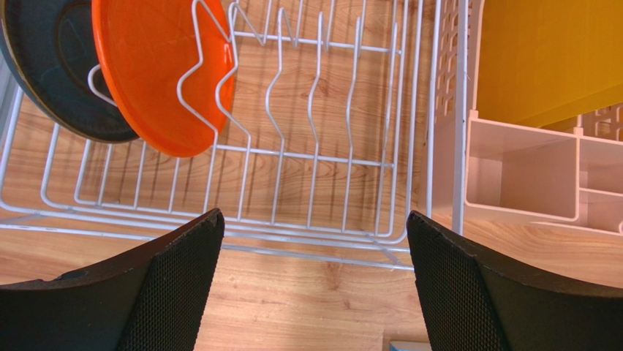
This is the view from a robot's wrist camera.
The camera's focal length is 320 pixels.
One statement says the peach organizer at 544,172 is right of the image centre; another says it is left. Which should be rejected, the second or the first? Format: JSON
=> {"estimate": "the second"}
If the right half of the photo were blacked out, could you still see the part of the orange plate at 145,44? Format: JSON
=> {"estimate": "yes"}
